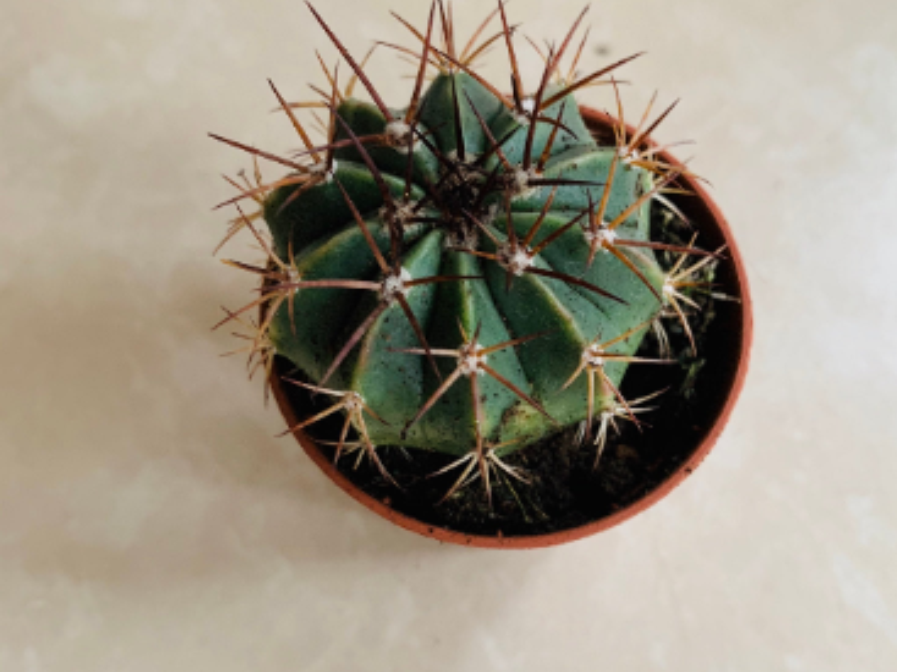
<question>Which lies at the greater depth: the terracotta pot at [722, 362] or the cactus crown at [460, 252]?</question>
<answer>the terracotta pot</answer>
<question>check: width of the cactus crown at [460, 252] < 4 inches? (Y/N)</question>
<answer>Y</answer>
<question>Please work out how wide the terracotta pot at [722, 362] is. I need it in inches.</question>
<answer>3.1 inches</answer>
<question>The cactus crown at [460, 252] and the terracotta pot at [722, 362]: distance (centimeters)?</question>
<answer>6.9 centimeters</answer>
